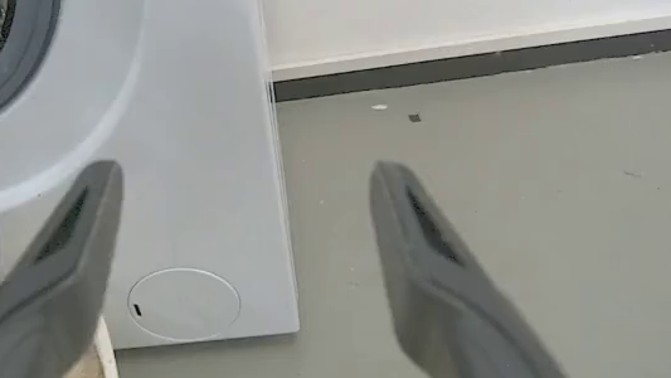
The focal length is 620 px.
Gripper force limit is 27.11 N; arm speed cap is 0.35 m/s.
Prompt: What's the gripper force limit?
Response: The gripper force limit is 27.11 N.

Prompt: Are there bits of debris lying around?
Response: Yes, a few small bits are scattered about.

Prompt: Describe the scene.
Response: A white front-loading washing machine stands at the left on a smooth grey floor, with a pale wall and dark baseboard strip behind. Two dark grey gripper fingers reach in from the bottom of the view. A few small scraps lie on the floor near the wall.

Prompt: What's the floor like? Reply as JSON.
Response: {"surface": "floor", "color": "grey", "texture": "smooth"}

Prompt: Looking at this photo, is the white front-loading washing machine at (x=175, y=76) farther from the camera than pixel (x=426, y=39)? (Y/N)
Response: N

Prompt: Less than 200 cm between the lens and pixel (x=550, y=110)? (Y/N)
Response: Y

